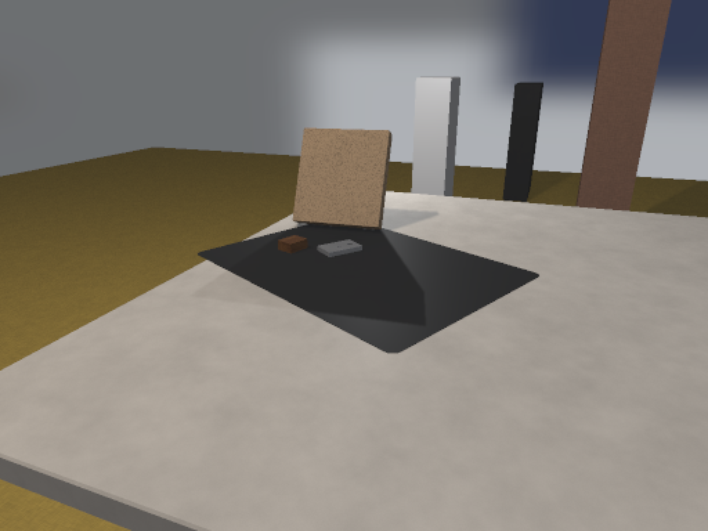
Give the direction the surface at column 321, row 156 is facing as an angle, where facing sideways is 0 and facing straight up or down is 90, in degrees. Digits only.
25
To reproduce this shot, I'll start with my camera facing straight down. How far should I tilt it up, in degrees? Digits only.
69
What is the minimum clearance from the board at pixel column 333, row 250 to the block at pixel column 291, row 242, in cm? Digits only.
2.2
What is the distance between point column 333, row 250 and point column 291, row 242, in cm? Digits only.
7.4
